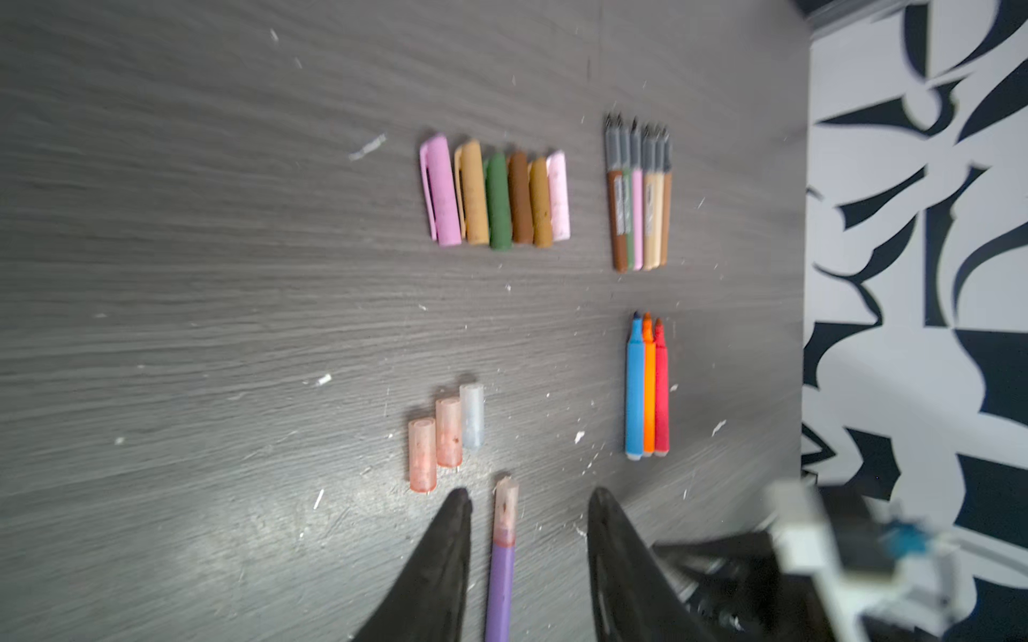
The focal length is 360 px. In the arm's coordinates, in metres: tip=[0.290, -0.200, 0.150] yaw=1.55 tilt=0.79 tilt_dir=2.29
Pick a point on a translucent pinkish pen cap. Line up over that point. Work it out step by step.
Translucent pinkish pen cap: at (505, 518)
Spot straight below the gripper: (380, 411)
Gap right in the picture ≈ 0.078 m
Gap up in the picture ≈ -0.076 m
Picture right, in the arm's axes = (cos(yaw), sin(yaw)) = (cos(1.55), sin(1.55)) = (0.021, 1.000)
Picture up, in the arm's axes = (-sin(yaw), cos(yaw)) = (-1.000, 0.021)
Move = gap right · picture right + gap up · picture up = 0.078 · (0.021, 1.000) + (-0.076) · (-1.000, 0.021) = (0.078, 0.076) m
New position = tip + move = (0.290, -0.200) + (0.078, 0.076) = (0.368, -0.124) m
Distance to move = √(0.078² + 0.076²) = 0.109 m
Lined up to begin with (within 0.02 m)? 0.109 ≥ 0.02, so no
